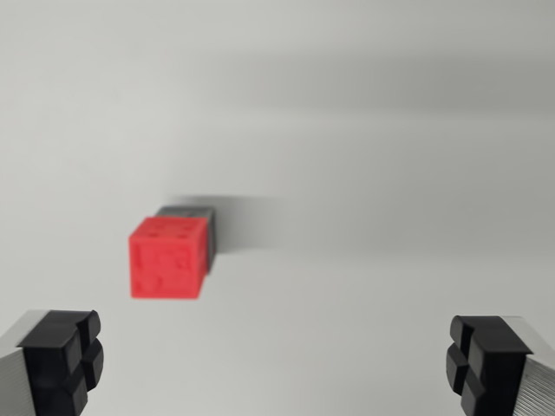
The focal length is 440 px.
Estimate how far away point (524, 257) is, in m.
0.47
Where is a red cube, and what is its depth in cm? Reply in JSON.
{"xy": [168, 246], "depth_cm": 35.4}
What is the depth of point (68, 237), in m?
0.46
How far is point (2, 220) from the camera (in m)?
0.45
